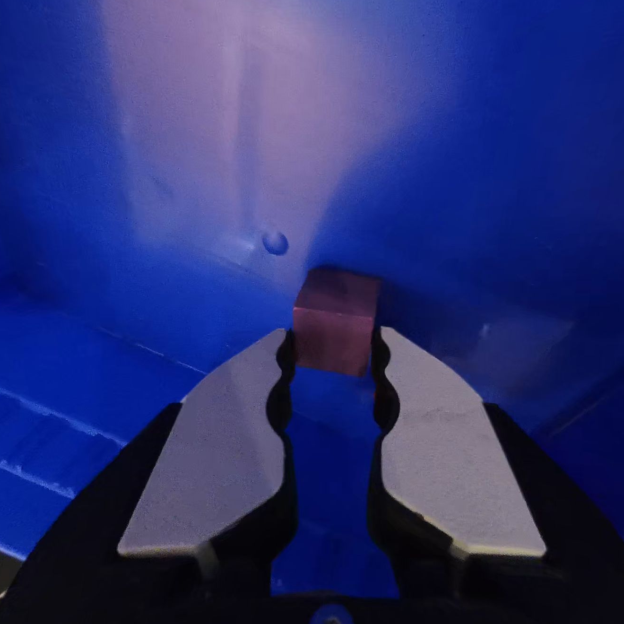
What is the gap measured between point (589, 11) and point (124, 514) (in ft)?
0.43

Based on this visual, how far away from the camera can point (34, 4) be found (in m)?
0.12

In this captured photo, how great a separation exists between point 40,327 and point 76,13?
0.465 ft

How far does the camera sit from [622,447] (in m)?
0.11

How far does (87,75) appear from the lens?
0.426 feet

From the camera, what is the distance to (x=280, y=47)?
107 mm

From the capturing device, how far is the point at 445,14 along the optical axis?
0.299ft

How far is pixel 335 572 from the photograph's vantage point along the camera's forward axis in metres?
0.14

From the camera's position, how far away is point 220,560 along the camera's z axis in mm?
59

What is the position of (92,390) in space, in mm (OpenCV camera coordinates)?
(-103, 40, 184)

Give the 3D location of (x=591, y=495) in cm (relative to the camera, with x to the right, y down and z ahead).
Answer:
(9.3, 6.2, 11.3)

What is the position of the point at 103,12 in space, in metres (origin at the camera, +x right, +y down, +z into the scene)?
(-0.054, -0.077, 0.118)

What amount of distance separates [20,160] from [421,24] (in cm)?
14.9

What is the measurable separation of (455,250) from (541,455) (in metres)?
0.07

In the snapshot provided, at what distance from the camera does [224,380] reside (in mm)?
100

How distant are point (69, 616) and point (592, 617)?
7.4cm

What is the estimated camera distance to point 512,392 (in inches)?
5.47
